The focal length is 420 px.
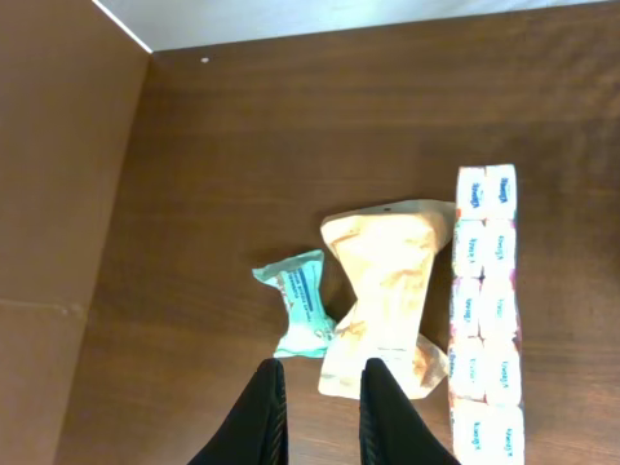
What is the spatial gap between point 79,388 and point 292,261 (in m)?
0.35

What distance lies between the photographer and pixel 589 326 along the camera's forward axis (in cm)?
38.7

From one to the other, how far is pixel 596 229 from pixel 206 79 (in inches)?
21.97

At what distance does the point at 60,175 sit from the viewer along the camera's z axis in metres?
0.56

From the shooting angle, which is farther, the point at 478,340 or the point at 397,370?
the point at 397,370

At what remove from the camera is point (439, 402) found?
42.0 centimetres

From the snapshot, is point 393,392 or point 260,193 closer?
point 393,392

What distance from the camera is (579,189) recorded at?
41.8cm

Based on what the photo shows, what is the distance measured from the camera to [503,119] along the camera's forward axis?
466 mm

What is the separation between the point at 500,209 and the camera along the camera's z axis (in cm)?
37.2

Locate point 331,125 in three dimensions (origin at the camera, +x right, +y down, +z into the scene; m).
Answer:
(0.029, -0.139, 0.546)

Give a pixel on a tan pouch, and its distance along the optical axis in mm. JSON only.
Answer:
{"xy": [381, 297], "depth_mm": 439}

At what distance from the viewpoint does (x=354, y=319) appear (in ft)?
1.45

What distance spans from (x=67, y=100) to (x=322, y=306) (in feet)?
1.40

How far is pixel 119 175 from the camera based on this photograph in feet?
2.13

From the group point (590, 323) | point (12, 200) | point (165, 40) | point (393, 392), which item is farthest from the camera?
point (165, 40)

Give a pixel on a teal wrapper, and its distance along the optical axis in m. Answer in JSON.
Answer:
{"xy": [299, 304], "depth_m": 0.451}

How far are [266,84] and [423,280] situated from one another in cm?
36.3

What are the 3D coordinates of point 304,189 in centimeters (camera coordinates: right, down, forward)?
(-0.6, -5.5, 53.8)
